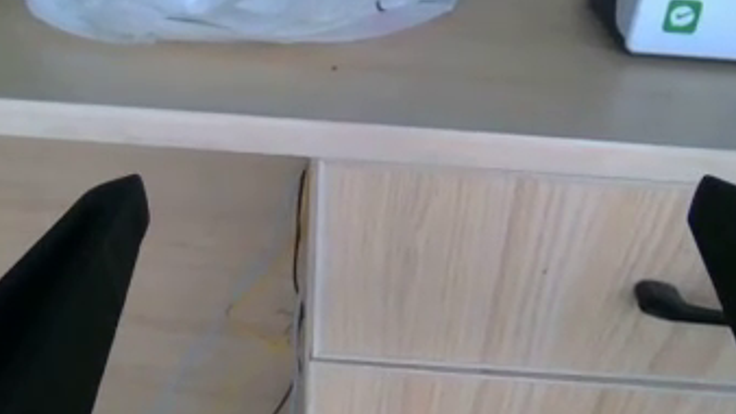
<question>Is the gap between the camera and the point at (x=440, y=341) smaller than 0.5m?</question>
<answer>Yep</answer>
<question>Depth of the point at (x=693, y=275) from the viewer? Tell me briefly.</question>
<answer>Around 0.353m.</answer>
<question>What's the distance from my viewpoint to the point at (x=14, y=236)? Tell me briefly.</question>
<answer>Looks like 0.936m.</answer>
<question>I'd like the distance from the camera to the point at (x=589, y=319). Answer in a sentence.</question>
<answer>That's 0.375m.</answer>
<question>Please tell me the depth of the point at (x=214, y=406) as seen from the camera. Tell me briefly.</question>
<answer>Looks like 1.107m.</answer>
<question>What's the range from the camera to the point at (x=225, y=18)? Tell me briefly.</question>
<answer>Looks like 0.314m.</answer>
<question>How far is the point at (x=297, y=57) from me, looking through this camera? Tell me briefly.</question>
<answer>0.354m from the camera.</answer>
